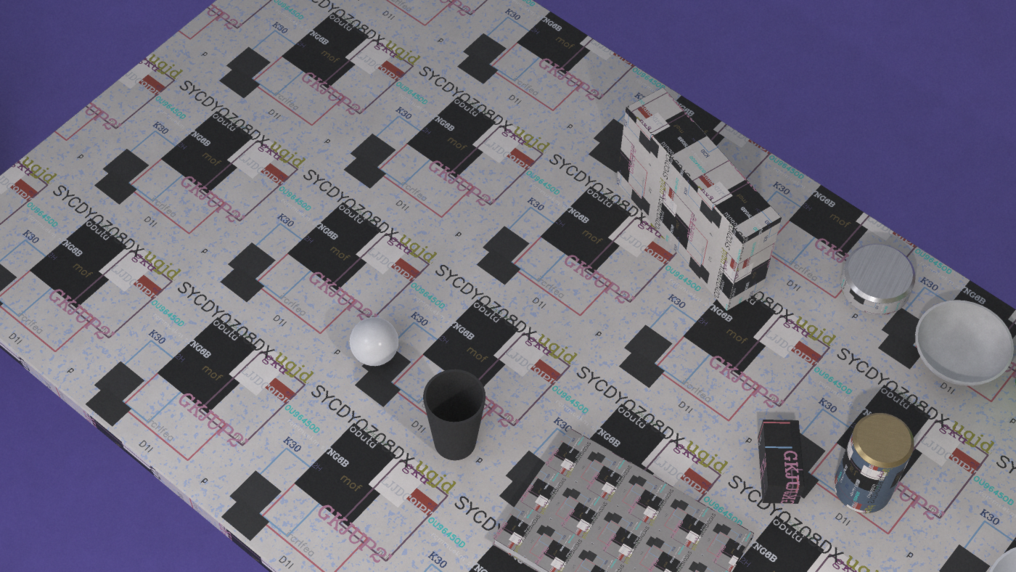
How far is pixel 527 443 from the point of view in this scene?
2.000 m

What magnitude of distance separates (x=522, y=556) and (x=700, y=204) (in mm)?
454

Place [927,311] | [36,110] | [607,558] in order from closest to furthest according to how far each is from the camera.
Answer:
[607,558]
[927,311]
[36,110]

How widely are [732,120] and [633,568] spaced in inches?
50.87

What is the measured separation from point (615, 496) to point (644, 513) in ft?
0.126

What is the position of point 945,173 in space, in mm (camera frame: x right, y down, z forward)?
(742, -190, 2971)

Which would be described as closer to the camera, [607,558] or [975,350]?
[607,558]

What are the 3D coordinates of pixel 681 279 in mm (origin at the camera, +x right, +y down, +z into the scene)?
(210, -7, 2122)

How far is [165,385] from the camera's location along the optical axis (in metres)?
2.031

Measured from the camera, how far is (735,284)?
6.734 ft

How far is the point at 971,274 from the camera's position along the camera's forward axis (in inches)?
112.70

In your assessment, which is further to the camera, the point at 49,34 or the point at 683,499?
the point at 49,34

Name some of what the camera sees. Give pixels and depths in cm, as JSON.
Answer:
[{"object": "book", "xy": [614, 519], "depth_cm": 193.2}, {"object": "box", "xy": [697, 198], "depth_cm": 202.1}]

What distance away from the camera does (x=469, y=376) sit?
1925 mm

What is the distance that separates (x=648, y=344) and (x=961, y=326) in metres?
0.375

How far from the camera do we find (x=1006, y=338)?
80.81 inches

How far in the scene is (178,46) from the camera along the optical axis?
2.301 metres

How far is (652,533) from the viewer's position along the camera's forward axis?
75.74 inches
